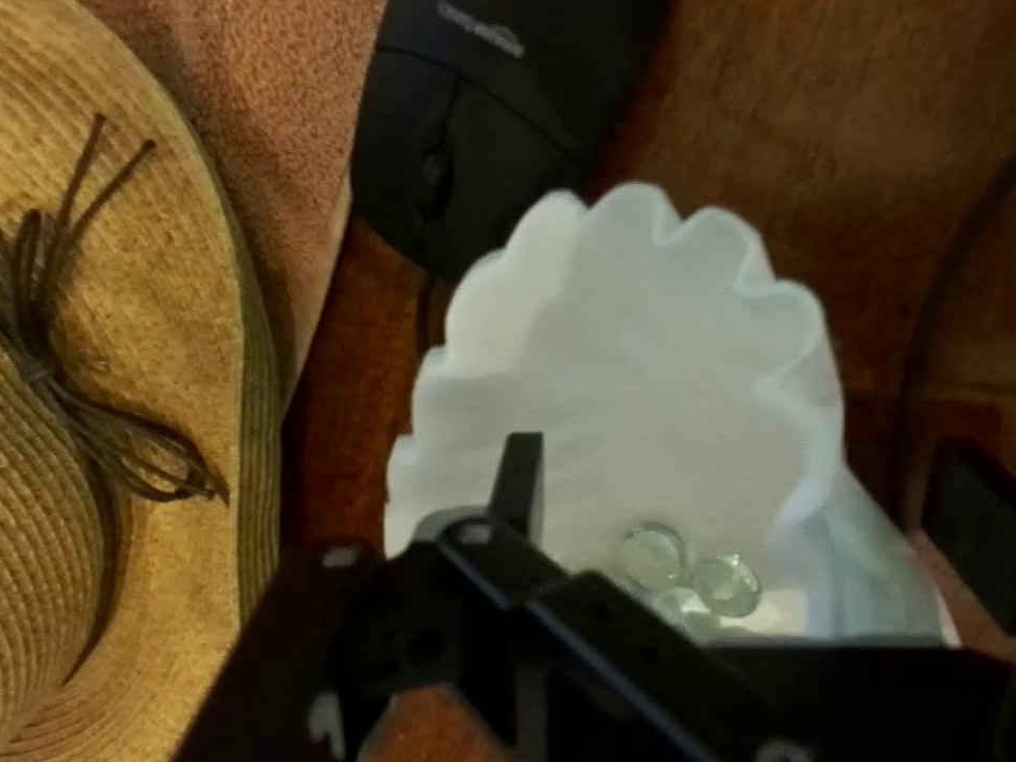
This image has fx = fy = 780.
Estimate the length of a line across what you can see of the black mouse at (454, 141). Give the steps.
True size ~ 6.3 cm
Opposite edges: (355, 141), (611, 141)
Apparent size = 611 - 355 = 256 px
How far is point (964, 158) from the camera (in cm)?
17.1
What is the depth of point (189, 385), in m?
0.225
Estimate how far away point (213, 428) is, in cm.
22.5
